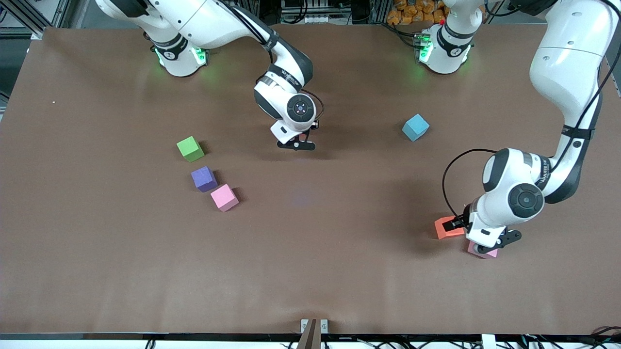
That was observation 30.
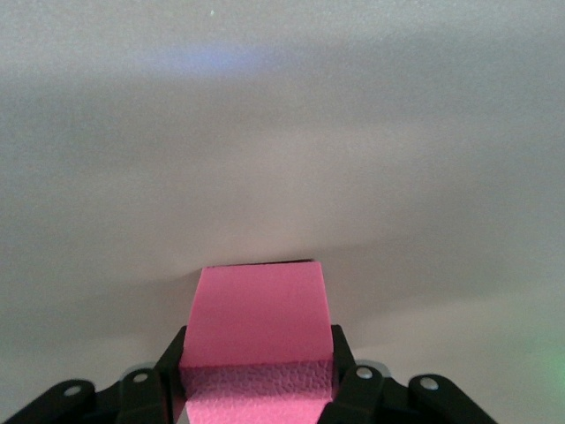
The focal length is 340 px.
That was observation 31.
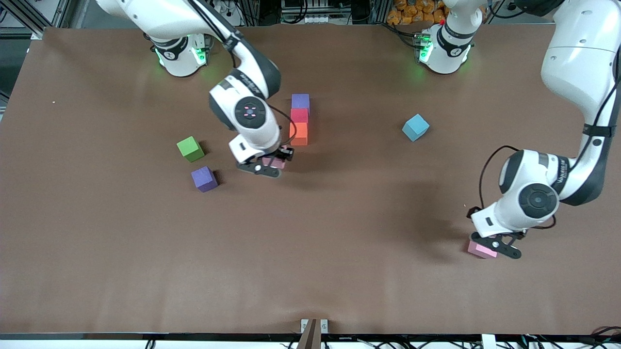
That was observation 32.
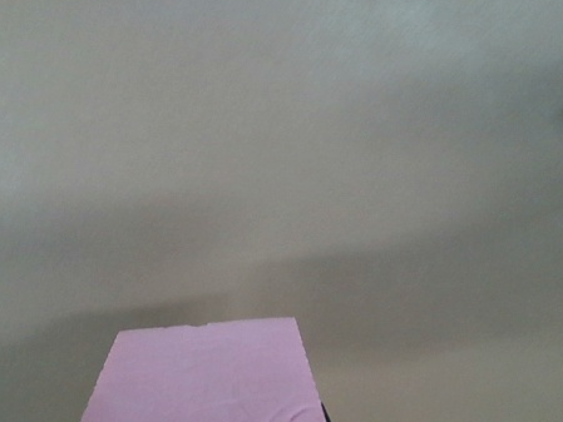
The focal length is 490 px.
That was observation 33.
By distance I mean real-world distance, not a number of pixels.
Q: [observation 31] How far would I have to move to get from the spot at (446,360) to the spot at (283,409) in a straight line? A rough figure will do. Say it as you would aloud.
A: fifteen centimetres
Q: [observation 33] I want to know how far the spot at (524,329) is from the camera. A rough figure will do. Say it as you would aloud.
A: twenty-eight centimetres
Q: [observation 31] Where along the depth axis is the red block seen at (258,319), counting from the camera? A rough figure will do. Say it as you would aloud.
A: fourteen centimetres
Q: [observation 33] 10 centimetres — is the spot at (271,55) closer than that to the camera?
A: no
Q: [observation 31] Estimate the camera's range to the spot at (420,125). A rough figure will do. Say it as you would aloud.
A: fifteen centimetres
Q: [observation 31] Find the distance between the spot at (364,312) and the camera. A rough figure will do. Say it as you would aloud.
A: twenty centimetres
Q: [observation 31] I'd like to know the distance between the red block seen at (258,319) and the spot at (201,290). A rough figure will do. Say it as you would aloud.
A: three centimetres
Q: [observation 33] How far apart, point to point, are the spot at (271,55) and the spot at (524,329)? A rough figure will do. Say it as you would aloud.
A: twenty-one centimetres
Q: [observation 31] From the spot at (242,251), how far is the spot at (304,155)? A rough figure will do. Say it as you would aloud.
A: six centimetres
